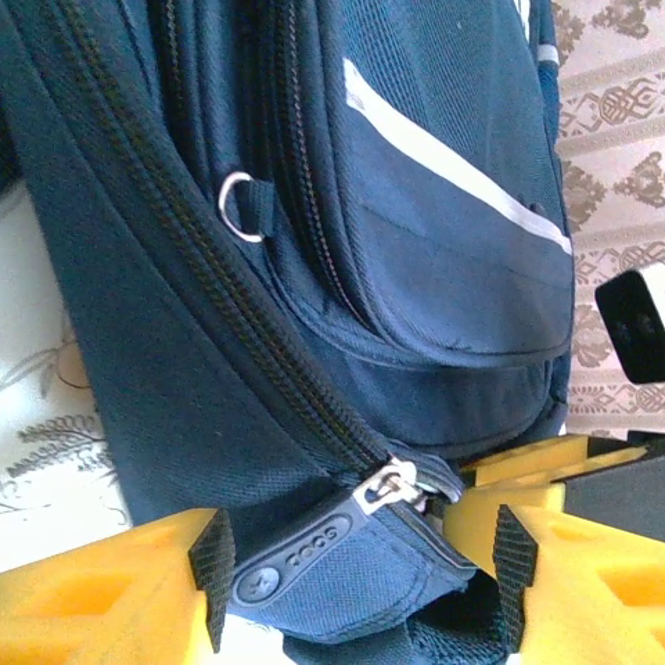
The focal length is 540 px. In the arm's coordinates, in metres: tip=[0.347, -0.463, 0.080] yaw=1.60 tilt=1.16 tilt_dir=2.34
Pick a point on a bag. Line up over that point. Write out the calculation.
Bag: pixel (299, 204)
Spot straight below the gripper: (301, 526)
Error right in the picture: about -0.007 m
Error up in the picture: about 0.061 m
Picture right, in the arm's axes = (cos(yaw), sin(yaw)) = (cos(1.60), sin(1.60)) = (-0.029, 1.000)
Picture up, in the arm's axes = (-sin(yaw), cos(yaw)) = (-1.000, -0.029)
Move = error right * picture right + error up * picture up = -0.007 * (-0.029, 1.000) + 0.061 * (-1.000, -0.029) = (-0.061, -0.009) m
Goal = tip + move = (0.347, -0.463) + (-0.061, -0.009) = (0.286, -0.472) m
Distance to move = sqrt((-0.061)^2 + (-0.009)^2) = 0.062 m
Lined up before moving (within 0.02 m)? 0.062 >= 0.02, so no
